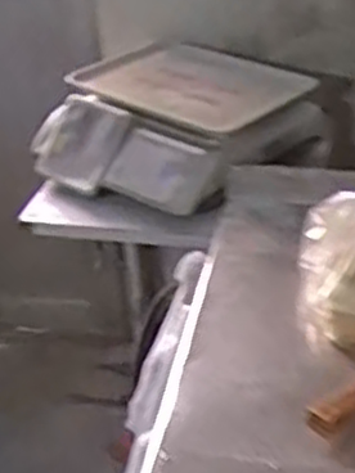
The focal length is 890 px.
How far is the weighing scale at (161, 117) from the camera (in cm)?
136.1
